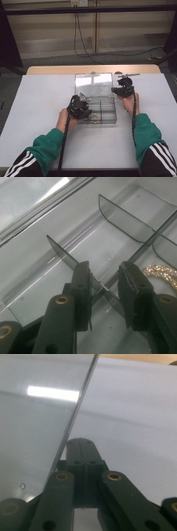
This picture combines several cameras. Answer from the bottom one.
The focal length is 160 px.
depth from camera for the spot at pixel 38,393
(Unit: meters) about 0.180m
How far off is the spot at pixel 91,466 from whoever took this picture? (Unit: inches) about 3.1in
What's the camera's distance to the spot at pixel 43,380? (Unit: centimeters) about 19.0cm
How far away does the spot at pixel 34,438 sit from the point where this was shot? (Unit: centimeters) about 14.9cm
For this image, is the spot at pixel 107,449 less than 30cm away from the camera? yes
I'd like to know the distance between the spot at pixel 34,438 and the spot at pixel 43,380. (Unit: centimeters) about 8.4cm
